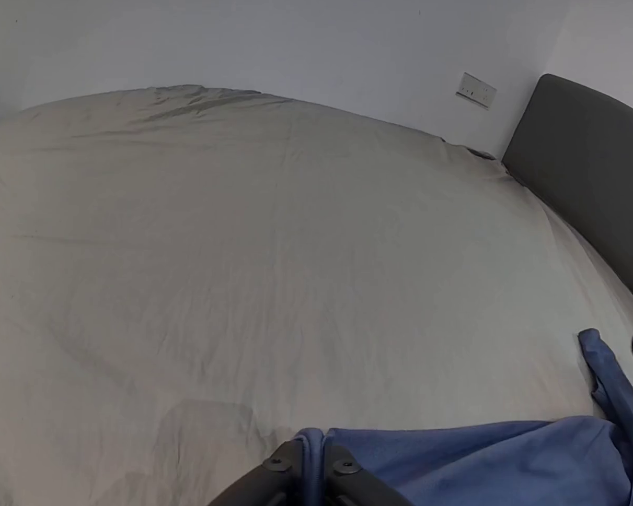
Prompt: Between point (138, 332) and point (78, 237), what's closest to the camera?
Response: Point (138, 332).

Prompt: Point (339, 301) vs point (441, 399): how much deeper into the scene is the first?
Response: About 5.4cm.

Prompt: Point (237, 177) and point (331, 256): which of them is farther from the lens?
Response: Point (237, 177).

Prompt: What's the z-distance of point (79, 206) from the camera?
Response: About 25.3cm.

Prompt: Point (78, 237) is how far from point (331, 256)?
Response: About 23.4cm.

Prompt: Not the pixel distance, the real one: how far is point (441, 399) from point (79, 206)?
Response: About 38.0cm.

